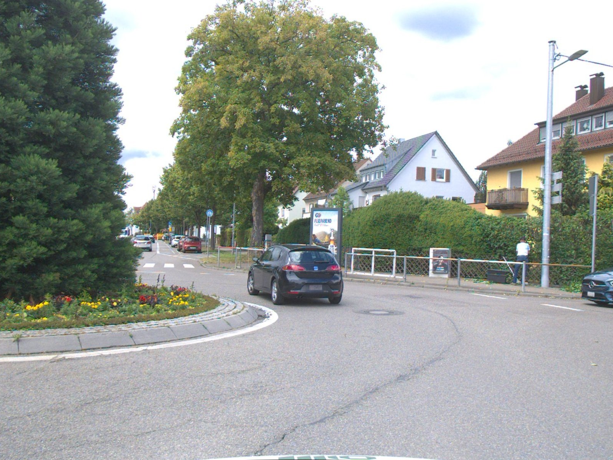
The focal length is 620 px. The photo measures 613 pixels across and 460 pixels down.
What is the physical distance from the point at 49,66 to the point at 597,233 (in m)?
19.0

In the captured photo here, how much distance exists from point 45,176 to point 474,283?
16.5 metres

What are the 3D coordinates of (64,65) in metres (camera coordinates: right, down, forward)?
(-4.56, -2.95, 11.58)

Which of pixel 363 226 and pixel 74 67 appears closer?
pixel 74 67

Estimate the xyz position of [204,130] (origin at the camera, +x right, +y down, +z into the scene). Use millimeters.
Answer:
(-5474, -5094, 33015)

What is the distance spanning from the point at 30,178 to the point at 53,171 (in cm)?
45

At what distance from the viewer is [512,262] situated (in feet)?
66.8

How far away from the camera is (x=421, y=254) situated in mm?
25839

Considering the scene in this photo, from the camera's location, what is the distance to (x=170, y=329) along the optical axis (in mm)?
9457

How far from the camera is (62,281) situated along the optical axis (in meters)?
11.1

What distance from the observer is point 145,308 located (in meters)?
11.3

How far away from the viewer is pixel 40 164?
1061 cm

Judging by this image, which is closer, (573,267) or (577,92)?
(573,267)

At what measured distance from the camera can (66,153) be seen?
11878 millimetres

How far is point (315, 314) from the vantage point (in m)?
13.5

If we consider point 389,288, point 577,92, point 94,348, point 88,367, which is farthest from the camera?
point 577,92

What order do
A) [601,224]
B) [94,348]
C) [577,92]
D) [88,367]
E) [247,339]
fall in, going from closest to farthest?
1. [88,367]
2. [94,348]
3. [247,339]
4. [601,224]
5. [577,92]

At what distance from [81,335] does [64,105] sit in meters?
5.34

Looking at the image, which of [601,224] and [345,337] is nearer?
[345,337]

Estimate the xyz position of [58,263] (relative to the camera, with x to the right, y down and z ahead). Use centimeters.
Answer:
(-452, 58, 1121)

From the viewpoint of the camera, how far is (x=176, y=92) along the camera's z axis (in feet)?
111

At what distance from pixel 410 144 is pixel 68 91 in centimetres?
5804

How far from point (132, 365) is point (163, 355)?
77 cm
